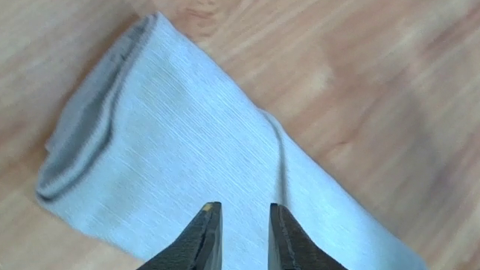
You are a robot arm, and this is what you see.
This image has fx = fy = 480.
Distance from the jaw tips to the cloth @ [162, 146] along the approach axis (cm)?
5.7 centimeters
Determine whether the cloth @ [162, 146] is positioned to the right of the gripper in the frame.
no
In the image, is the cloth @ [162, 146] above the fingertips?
yes
